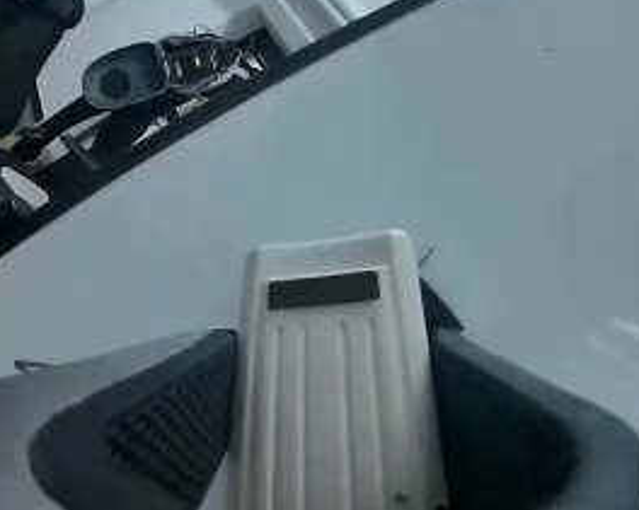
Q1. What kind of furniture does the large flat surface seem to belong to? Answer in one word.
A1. Table

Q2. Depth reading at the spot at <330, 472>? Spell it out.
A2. eighty-seven millimetres

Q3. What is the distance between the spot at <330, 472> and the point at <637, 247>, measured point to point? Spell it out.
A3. one hundred twenty-one millimetres

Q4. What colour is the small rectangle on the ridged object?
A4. The small rectangle is black.

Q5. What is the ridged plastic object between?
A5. The two gripper fingers

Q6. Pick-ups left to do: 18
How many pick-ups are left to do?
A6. 18 pick-ups

